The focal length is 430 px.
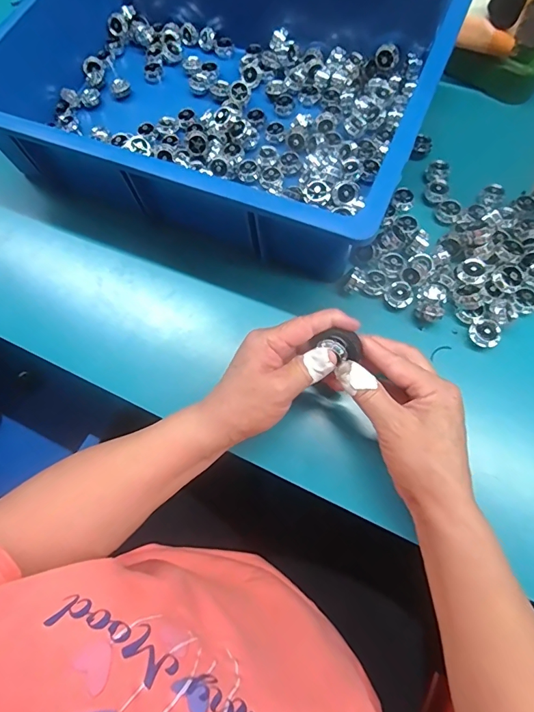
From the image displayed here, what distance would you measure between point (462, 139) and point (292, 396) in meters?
0.433

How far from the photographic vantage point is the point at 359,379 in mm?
327

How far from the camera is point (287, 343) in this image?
0.340 metres

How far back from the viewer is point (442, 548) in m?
0.309

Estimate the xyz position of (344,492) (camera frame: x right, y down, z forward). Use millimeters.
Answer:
(65, 114, 377)

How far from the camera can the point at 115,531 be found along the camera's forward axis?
337 mm

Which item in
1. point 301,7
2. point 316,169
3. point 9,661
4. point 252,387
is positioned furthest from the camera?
point 301,7

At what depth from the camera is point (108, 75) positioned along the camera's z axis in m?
0.538

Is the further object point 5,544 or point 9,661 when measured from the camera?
point 5,544

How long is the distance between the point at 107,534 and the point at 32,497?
62 millimetres

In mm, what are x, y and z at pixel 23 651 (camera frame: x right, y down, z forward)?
(-118, 143, 212)

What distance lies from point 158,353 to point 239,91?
1.071 feet

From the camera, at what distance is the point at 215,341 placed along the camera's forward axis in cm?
42.2

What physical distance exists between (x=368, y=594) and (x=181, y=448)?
28.9 cm

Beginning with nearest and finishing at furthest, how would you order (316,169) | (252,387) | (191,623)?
1. (191,623)
2. (252,387)
3. (316,169)

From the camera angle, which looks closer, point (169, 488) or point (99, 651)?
point (99, 651)

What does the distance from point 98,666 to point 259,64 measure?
59.6 cm

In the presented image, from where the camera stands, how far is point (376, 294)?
0.417m

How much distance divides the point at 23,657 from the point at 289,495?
0.380m

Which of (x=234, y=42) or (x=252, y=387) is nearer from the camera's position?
(x=252, y=387)

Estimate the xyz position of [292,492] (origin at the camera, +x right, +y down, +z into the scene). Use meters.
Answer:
(0.031, 0.171, 0.559)

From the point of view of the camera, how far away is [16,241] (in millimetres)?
487

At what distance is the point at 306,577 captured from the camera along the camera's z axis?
51.7 centimetres
